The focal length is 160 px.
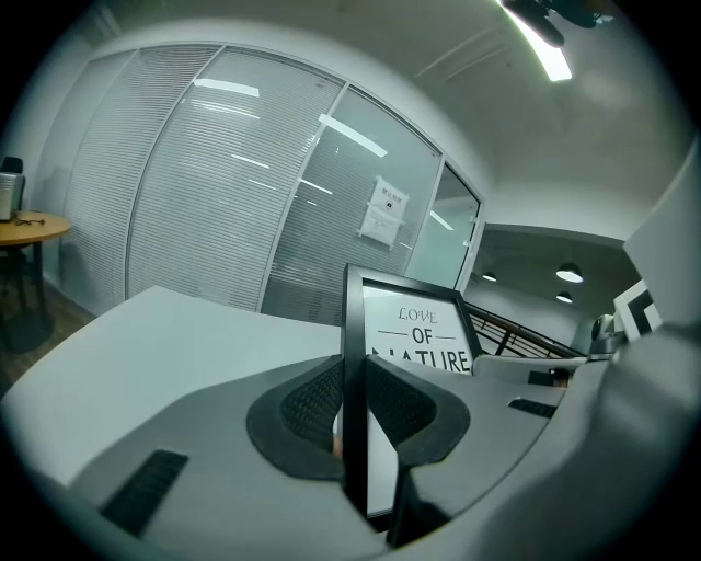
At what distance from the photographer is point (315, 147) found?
3.165ft

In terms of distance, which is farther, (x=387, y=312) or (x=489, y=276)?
(x=489, y=276)

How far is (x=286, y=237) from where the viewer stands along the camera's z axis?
107.0cm

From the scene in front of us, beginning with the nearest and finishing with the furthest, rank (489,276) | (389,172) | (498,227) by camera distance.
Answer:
(389,172)
(498,227)
(489,276)

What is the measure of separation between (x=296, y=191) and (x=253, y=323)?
0.892m

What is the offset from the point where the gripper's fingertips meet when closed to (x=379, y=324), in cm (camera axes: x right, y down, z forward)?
(1.5, -1.5, 2.0)

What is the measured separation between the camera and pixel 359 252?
131.1cm

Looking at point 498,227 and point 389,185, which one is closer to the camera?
point 389,185

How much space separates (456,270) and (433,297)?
2263 mm

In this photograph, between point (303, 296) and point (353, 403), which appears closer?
point (353, 403)

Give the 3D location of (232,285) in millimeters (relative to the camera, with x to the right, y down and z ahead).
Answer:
(-812, 51, 995)

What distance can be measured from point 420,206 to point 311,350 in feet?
4.946

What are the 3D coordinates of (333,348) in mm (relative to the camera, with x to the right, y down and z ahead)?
(-61, 250, 554)

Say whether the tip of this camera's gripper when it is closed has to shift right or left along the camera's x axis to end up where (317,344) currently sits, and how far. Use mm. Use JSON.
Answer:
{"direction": "left", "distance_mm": 126}

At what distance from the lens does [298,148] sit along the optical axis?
924 mm

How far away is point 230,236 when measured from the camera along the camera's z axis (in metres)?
0.917

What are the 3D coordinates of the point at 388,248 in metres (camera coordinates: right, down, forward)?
(0.326, -0.261, 1.405)

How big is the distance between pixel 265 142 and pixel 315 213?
0.599 meters

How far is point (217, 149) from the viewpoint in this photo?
2.373ft

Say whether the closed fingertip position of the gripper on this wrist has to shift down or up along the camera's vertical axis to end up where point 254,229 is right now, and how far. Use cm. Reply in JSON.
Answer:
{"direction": "up", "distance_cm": 37.1}

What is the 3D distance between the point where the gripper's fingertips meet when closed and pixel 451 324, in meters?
0.102

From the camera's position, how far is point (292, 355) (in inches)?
17.54

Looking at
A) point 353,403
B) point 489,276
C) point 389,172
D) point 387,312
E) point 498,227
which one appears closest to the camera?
point 353,403

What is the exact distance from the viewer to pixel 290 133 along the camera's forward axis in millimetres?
872

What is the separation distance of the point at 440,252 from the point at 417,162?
1.038m

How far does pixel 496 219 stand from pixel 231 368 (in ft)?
9.520

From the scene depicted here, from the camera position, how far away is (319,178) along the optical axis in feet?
3.410
